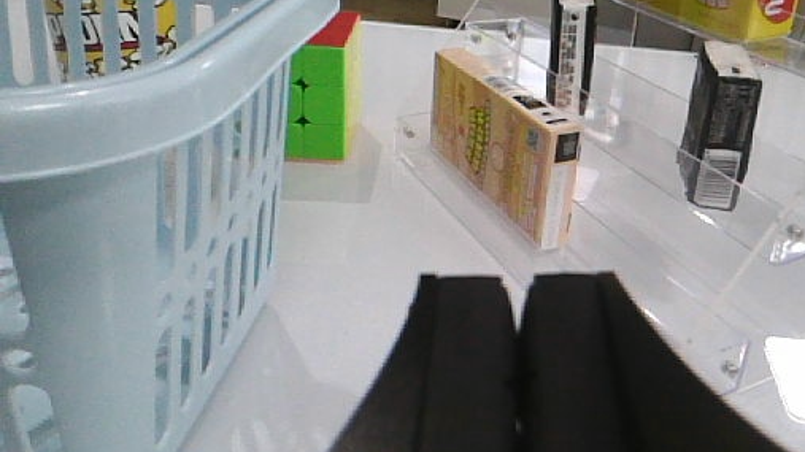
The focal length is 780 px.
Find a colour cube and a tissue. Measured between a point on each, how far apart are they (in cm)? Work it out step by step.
Colour cube: pixel (326, 86), depth ≈ 55.3 cm
Tissue: pixel (720, 126), depth ≈ 38.4 cm
Difference across the image ≈ 23.3 cm
Depth difference = 55.3 - 38.4 = 16.9 cm
Distance = √(difference across the image² + depth difference²) = √(23.3² + 16.9²) = 28.8 cm
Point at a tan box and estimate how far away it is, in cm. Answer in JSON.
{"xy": [504, 146], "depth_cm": 49.6}
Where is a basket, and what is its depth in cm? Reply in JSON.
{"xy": [142, 126], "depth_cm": 20.7}
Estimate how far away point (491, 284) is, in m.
0.11
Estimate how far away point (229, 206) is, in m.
0.31
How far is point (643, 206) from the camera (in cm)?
55.7
